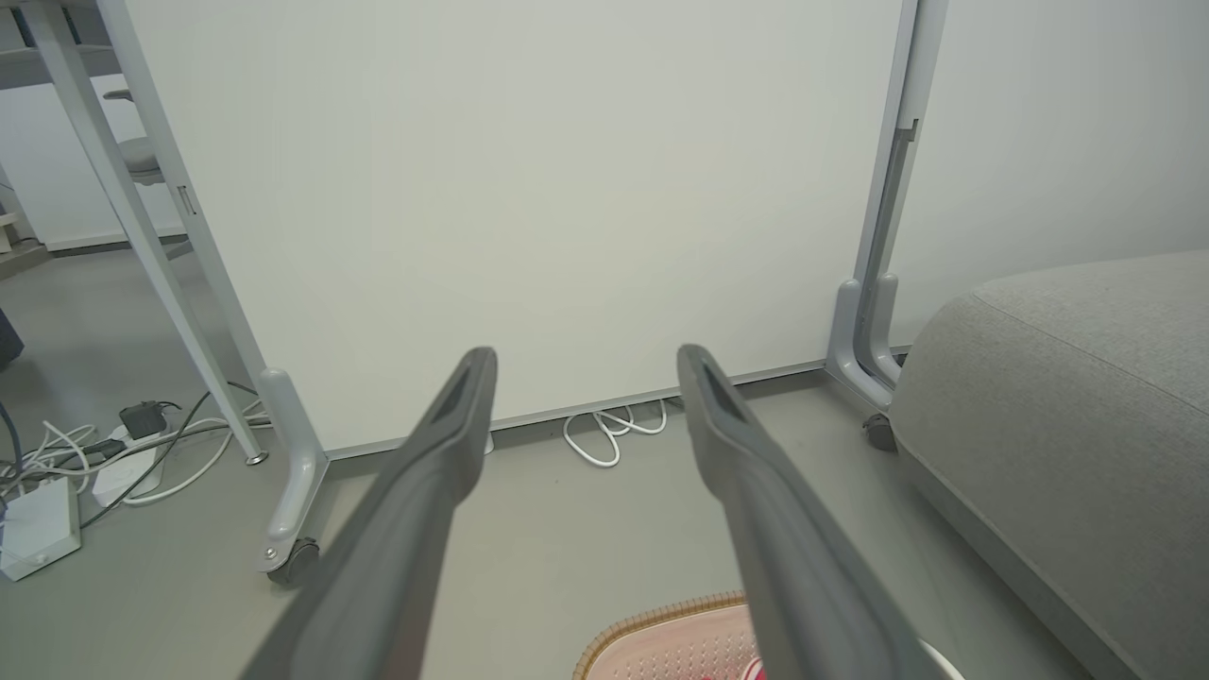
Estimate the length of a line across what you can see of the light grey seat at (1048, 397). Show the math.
Real size: about 38.6 cm
Opposite edges: (1048, 271), (1048, 626)
Apparent size = 626 - 271 = 355 px
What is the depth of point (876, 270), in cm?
81.9
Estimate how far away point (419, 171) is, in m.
0.594
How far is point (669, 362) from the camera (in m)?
0.810
